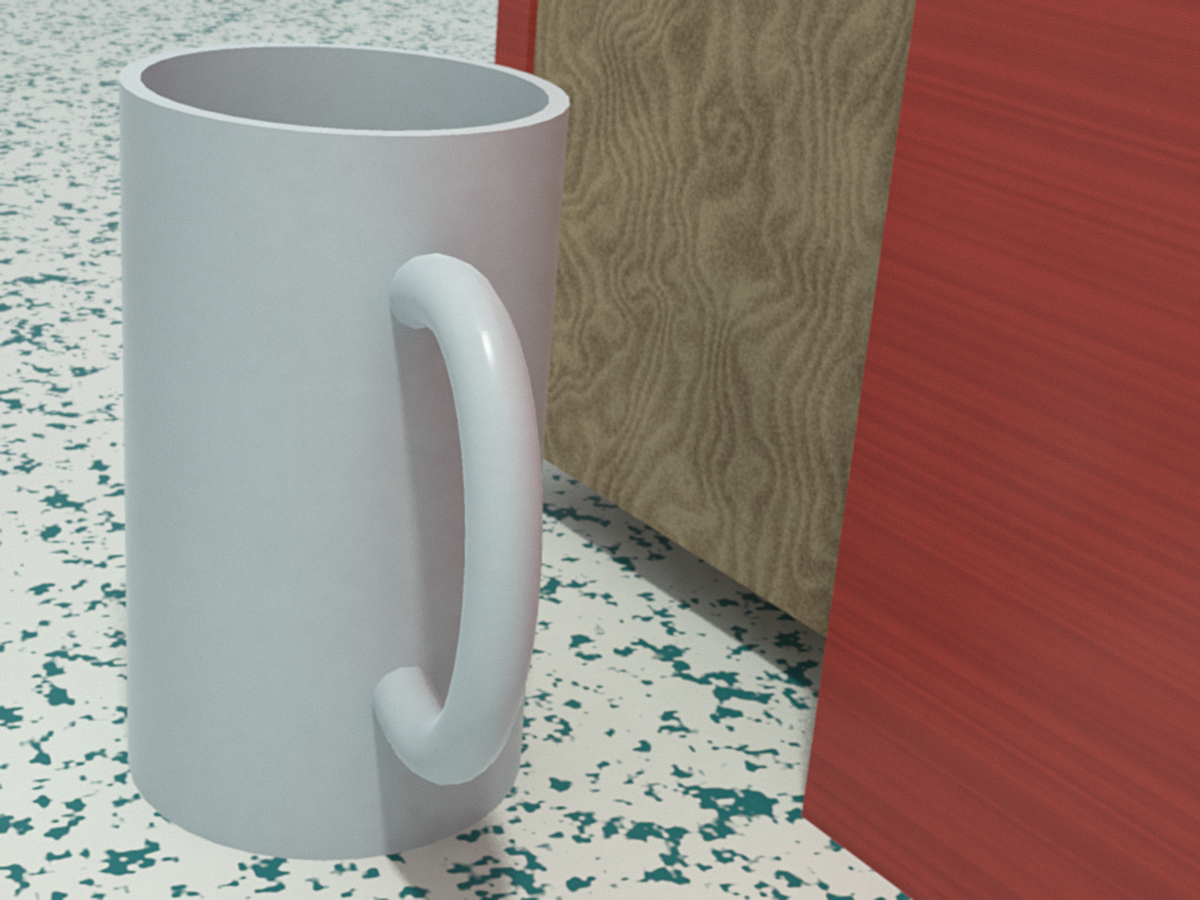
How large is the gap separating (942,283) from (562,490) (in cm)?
17.8

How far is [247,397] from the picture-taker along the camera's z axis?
26.4 cm

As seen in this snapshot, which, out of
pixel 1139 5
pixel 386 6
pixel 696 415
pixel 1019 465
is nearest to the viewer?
pixel 1139 5

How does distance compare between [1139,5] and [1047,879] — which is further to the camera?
[1047,879]

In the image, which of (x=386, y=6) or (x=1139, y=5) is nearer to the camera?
(x=1139, y=5)

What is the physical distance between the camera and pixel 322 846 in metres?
0.290

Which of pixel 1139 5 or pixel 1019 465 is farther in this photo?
pixel 1019 465

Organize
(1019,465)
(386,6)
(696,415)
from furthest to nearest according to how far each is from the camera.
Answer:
(386,6)
(696,415)
(1019,465)

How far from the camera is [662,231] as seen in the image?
36.2 cm

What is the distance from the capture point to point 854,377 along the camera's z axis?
12.76 inches

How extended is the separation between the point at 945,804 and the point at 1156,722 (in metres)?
0.045

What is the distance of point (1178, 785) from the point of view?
24.7 cm

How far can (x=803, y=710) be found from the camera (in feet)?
1.139

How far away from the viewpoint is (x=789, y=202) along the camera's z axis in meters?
0.331

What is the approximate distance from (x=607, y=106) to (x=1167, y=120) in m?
0.156

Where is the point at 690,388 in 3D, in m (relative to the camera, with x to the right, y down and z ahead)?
(0.017, -0.012, 0.363)

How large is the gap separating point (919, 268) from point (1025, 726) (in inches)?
2.65

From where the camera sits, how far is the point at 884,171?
31.0cm

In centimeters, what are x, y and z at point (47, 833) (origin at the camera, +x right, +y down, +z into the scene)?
(-8.6, 5.9, 29.2)

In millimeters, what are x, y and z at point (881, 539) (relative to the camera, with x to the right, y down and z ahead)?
(43, 14, 287)

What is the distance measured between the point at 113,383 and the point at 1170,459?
0.305 meters

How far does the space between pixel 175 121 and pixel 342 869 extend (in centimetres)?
11.5

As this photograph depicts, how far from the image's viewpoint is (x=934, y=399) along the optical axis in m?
0.273
